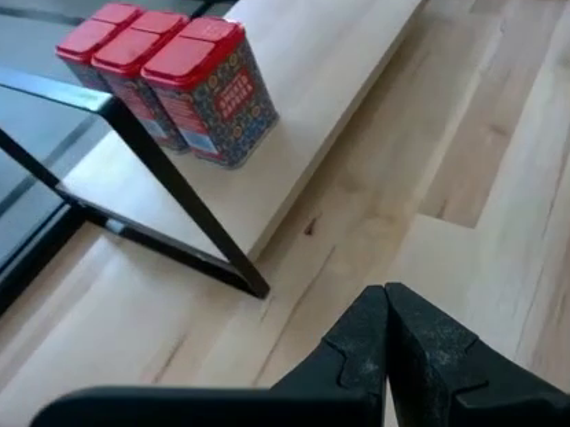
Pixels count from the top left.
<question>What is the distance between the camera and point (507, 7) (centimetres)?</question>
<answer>around 43.3 centimeters</answer>
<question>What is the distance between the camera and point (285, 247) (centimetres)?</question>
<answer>around 34.0 centimeters</answer>
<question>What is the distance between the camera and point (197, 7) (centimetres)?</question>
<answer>around 231.2 centimeters</answer>
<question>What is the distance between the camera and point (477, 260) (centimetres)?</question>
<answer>around 28.6 centimeters</answer>
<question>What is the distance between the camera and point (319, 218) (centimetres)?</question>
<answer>around 34.6 centimeters</answer>
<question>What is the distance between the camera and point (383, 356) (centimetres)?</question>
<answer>around 6.8 centimeters</answer>
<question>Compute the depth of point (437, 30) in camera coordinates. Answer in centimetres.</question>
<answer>around 44.0 centimeters</answer>
